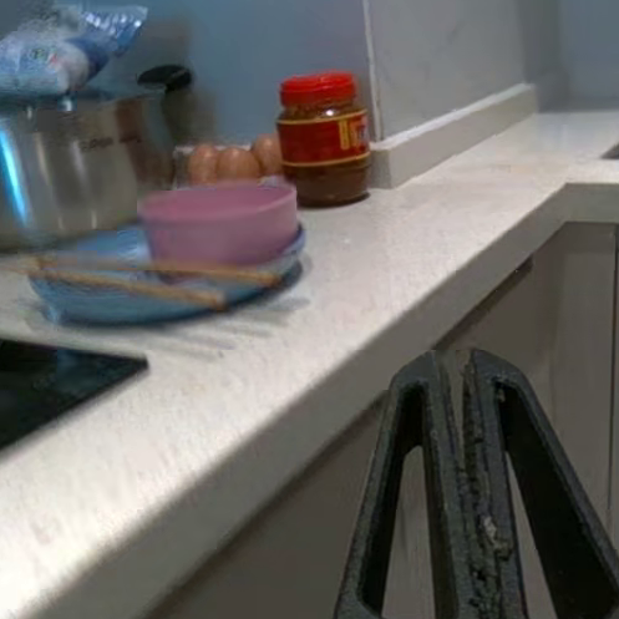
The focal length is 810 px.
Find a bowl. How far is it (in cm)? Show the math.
Location: (218, 223)
Opposite edges: (144, 230), (298, 222)
Apparent size = sqrt((298 - 144)**2 + (230 - 222)**2) = 154 px
Real size ~ 10.9 cm
Depth = focal length * real size / apparent size = 810 * 10.9 / 154 = 57.3 cm
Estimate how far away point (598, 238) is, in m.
0.78
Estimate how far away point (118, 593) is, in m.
0.32
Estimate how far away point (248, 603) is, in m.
0.45
